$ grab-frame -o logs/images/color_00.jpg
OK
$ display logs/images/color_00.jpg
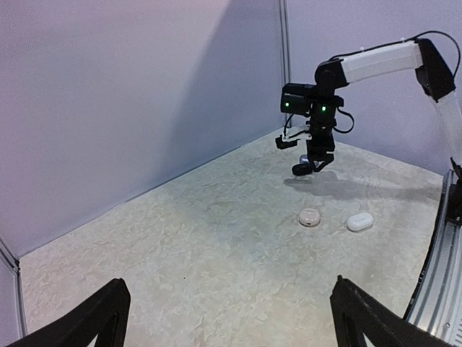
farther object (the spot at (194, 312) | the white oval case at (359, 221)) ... The white oval case at (359, 221).
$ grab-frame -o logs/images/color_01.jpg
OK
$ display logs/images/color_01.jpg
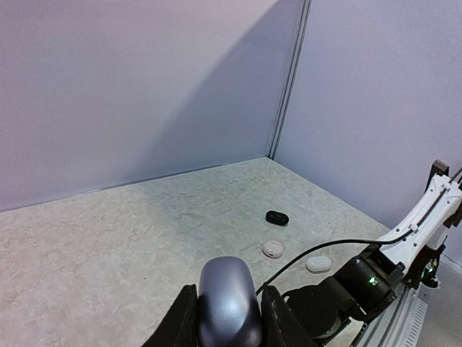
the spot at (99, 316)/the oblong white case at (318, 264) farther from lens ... The oblong white case at (318, 264).
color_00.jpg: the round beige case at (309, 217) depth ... 522mm.
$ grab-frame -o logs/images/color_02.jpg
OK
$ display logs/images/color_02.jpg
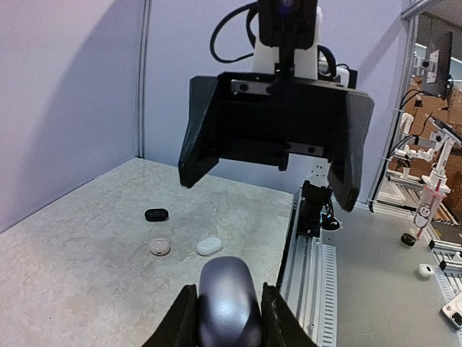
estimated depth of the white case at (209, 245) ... 564mm.
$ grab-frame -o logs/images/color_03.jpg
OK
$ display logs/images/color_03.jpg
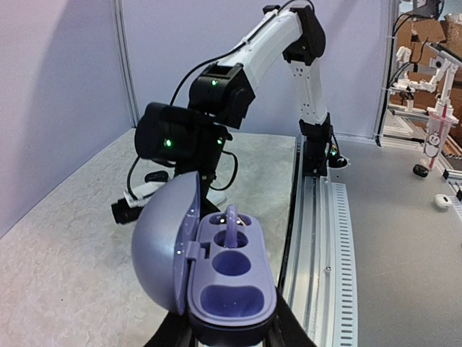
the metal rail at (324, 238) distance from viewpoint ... 449mm.
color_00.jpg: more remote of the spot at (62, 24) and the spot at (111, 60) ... The spot at (111, 60).
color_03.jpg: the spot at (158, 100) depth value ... 1006mm.
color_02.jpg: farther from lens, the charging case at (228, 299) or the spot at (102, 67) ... The spot at (102, 67).
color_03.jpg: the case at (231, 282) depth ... 71mm.
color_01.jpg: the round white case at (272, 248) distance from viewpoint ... 553mm.
